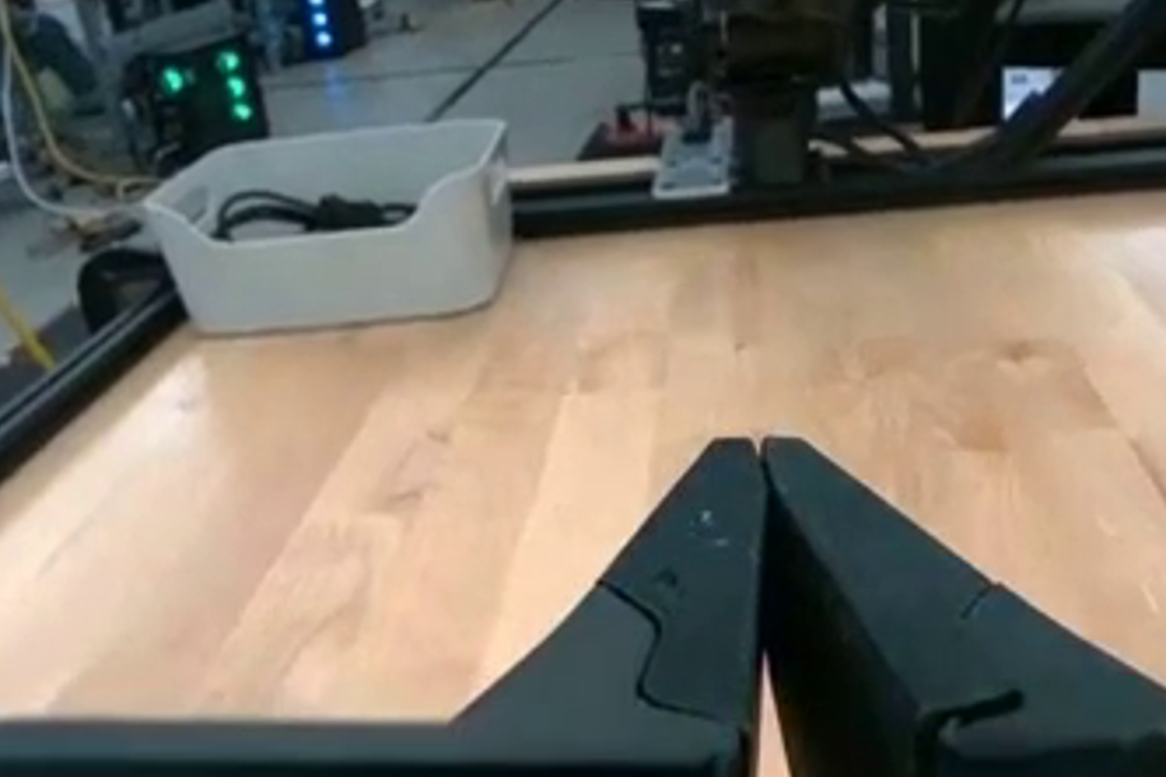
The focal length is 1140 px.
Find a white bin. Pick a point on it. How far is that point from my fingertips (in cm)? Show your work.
Where the fingertips would meet: at (747, 507), depth ≈ 11.0 cm
White bin: at (418, 267), depth ≈ 62.6 cm
Forward = object depth - fingertip depth = 62.6 - 11.0 = 51.6 cm
Right of the fingertips ≈ -13.3 cm
Down from the fingertips ≈ -4.2 cm
Straight-line distance = sqrt(forward^2 + right^2 + down^2) = sqrt(51.6^2 + (-13.3)^2 + (-4.2)^2) = 53.5 cm
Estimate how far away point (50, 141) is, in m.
4.234
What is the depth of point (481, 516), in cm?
44.3
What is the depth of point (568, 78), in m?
4.871
